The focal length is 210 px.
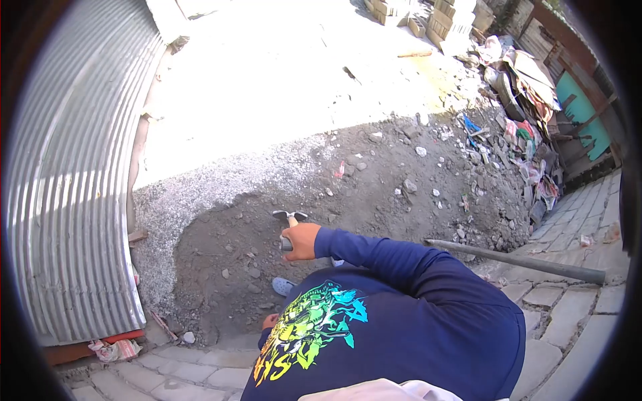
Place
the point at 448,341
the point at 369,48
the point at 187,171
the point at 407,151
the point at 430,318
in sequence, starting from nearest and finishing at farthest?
the point at 448,341
the point at 430,318
the point at 187,171
the point at 407,151
the point at 369,48

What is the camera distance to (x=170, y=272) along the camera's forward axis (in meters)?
1.038

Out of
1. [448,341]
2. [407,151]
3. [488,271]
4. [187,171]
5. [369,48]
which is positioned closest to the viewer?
[448,341]

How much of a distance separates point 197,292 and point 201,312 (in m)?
0.162

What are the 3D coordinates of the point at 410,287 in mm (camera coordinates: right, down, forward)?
(176, 164, 360)

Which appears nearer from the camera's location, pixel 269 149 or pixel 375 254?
pixel 375 254

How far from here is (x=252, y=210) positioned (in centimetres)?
137.7

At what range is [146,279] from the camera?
3.247ft

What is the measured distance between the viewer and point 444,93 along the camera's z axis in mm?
1709

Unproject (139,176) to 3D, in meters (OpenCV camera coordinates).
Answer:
(-1.592, -0.247, 1.248)

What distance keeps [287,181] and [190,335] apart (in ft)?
4.296

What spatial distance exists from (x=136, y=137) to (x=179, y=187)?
34.20 inches

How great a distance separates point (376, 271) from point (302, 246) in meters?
0.173

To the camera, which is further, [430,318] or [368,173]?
[368,173]

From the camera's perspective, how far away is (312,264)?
4.921 ft

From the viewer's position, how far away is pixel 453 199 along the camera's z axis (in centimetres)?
145.9

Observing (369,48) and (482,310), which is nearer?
(482,310)

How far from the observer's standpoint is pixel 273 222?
1449 millimetres

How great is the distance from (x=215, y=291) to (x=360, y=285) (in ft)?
4.192

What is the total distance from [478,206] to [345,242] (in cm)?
150.3

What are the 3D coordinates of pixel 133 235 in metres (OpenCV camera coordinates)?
(-1.408, 0.223, 1.042)

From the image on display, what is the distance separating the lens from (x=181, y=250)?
115.1cm

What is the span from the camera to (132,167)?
3.830ft
